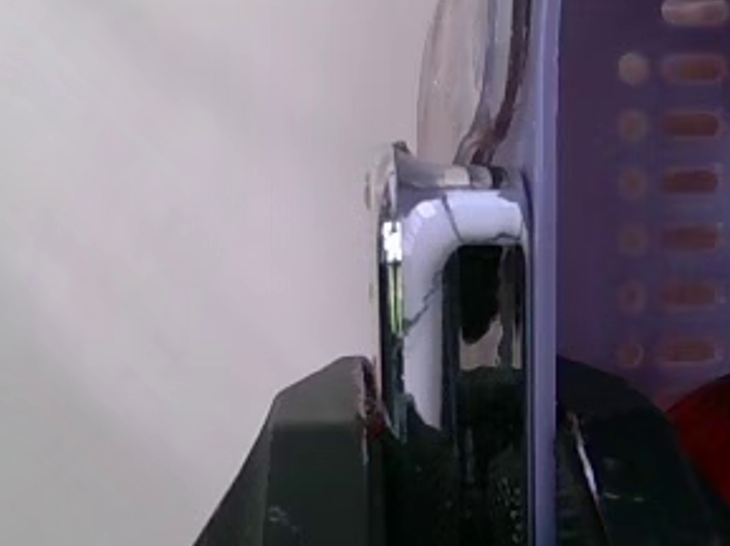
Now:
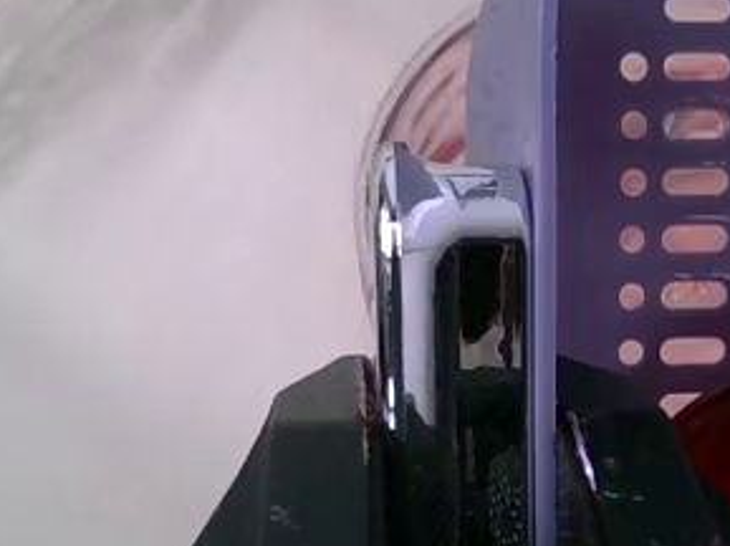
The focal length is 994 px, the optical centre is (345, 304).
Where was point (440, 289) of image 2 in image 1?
moved
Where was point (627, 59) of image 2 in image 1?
moved
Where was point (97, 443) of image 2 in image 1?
out of view
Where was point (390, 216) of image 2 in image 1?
moved
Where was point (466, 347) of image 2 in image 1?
moved
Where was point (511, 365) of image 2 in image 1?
on the gripper
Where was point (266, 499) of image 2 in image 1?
on the gripper
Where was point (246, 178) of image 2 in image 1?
out of view
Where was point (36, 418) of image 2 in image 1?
out of view
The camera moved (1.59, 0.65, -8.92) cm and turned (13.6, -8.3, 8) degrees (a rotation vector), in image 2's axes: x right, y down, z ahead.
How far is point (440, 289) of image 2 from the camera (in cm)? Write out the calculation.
Same point in image 1: it moved, so can't triangulate
Depth ≈ 7.3 cm
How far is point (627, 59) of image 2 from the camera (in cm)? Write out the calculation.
Same point in image 1: it moved, so can't triangulate
Depth ≈ 12.7 cm
